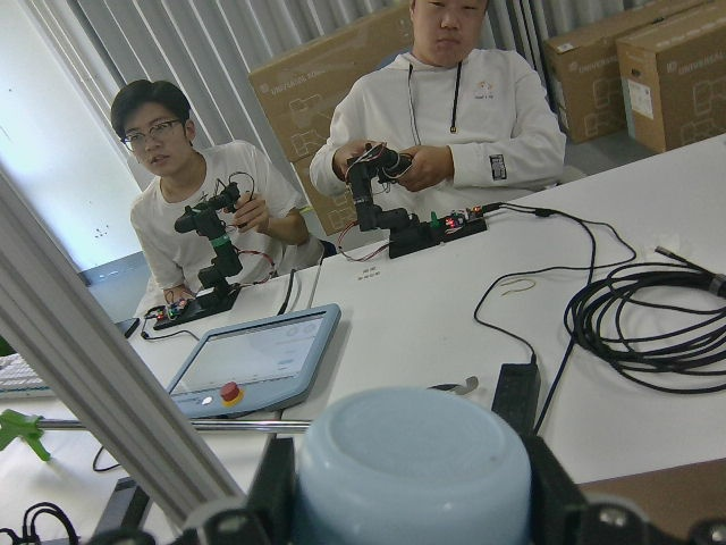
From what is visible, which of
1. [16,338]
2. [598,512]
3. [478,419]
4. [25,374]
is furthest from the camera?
[25,374]

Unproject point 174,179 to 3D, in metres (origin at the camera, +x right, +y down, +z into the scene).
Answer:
(-0.491, -0.238, 1.355)

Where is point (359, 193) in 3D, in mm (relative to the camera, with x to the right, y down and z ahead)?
(-13, -157, 1050)

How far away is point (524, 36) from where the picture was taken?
286.7cm

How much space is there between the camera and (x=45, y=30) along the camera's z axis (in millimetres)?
2965

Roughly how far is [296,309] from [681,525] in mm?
735

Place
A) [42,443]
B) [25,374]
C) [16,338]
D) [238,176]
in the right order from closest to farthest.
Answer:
[16,338], [42,443], [25,374], [238,176]

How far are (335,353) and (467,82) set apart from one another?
76.3cm

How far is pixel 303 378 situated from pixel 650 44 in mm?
2213

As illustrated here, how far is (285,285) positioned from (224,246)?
15.0 cm

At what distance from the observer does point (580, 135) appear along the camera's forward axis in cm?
278.2

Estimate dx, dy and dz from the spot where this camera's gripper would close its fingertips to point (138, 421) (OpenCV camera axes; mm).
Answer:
(-186, 57, 245)

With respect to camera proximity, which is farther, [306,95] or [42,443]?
[306,95]

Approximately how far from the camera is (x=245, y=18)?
2899 millimetres

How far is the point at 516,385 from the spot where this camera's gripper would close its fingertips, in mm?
500

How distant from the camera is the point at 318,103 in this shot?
2.674 metres

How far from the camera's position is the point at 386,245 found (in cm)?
109.6

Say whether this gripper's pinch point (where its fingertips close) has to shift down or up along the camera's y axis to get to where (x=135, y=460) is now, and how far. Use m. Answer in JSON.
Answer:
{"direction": "down", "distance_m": 0.095}

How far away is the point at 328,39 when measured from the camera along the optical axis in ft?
8.309

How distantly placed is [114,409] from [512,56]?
122.5 centimetres

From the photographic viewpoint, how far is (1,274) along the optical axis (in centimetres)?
33.6

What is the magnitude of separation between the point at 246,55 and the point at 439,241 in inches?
95.83

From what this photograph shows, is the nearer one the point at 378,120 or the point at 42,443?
the point at 42,443

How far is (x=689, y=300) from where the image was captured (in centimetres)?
66.8

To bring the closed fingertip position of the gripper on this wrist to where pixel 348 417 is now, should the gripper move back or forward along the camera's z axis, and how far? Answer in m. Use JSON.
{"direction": "back", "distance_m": 0.022}

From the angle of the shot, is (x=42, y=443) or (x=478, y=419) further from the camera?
(x=42, y=443)

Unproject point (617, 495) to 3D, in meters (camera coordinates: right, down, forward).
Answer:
(0.206, 0.182, 0.429)
